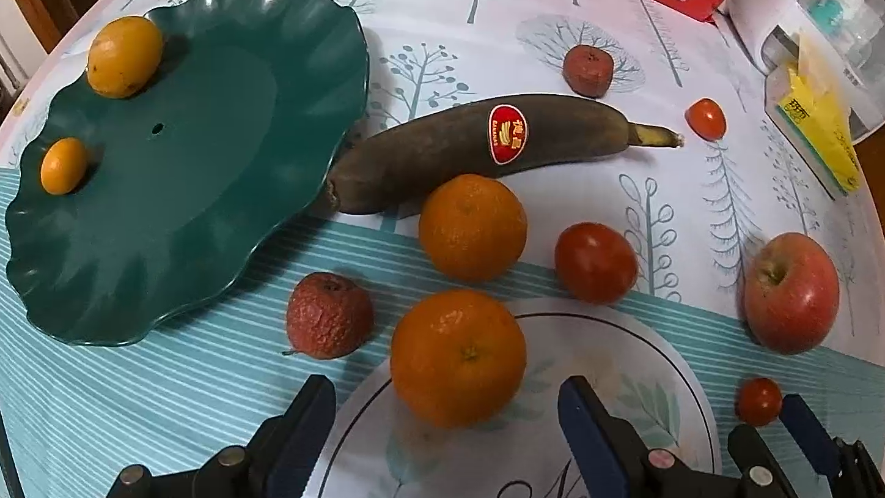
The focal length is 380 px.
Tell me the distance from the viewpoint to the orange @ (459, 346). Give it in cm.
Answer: about 11 cm
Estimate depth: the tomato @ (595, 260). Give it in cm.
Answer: about 14 cm
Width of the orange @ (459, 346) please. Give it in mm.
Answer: about 44 mm
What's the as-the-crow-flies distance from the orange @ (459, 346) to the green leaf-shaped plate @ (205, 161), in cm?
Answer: about 15 cm
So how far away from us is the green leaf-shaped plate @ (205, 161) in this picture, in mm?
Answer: about 148 mm
